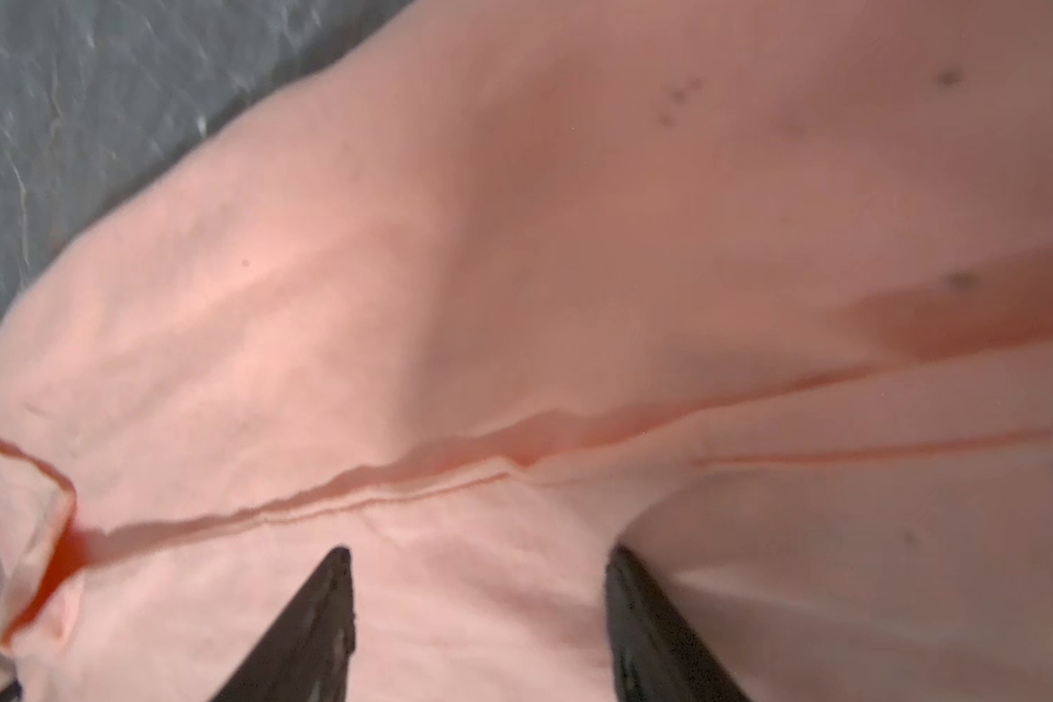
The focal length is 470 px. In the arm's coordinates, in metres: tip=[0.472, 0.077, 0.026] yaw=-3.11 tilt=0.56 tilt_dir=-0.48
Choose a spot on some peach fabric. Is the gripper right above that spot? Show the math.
Peach fabric: at (701, 254)
Where the gripper would land: (504, 529)
Offset right in the picture ~ 0.036 m
Offset up in the picture ~ 0.060 m
Picture right, in the arm's axes = (cos(yaw), sin(yaw)) = (cos(-3.11), sin(-3.11)) = (-1.000, -0.032)
Picture up, in the arm's axes = (-sin(yaw), cos(yaw)) = (0.032, -1.000)
Move = offset right * picture right + offset up * picture up = 0.036 * (-1.000, -0.032) + 0.060 * (0.032, -1.000) = (-0.034, -0.061) m
New position = tip + move = (0.472, 0.077) + (-0.034, -0.061) = (0.438, 0.016) m
Distance to move = sqrt((-0.034)**2 + (-0.061)**2) = 0.070 m
Lined up (within 0.02 m)? 0.070 >= 0.02, so no
